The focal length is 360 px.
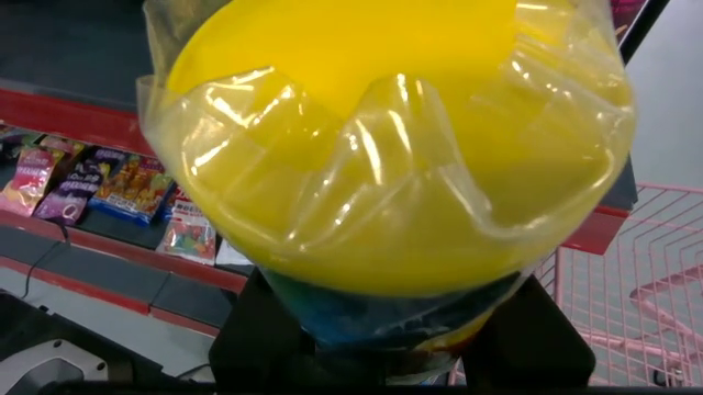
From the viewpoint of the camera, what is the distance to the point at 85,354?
38.1 cm

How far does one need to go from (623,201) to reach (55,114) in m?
0.51

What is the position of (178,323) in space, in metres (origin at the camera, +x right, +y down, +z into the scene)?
(-0.512, 0.375, 1.081)

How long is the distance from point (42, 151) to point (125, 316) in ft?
1.76

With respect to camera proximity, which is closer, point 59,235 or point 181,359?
point 59,235

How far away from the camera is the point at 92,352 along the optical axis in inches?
15.18

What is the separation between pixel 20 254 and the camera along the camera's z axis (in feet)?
3.91

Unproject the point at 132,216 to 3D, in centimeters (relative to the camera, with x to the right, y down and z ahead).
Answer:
(-44.9, 3.9, 74.7)

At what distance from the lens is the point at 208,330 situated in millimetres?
1058

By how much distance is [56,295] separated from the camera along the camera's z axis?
45.45 inches

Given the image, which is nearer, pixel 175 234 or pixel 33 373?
pixel 33 373

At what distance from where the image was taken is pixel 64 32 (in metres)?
0.43

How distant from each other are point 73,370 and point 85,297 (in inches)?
37.93

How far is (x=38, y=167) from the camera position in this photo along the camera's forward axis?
2.726 feet

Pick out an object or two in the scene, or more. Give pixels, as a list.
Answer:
- pink cart [648,286]
- plastic-wrapped can [383,143]

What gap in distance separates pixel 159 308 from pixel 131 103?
0.93 metres

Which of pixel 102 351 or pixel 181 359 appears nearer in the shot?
pixel 102 351

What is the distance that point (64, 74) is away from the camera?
0.38 meters
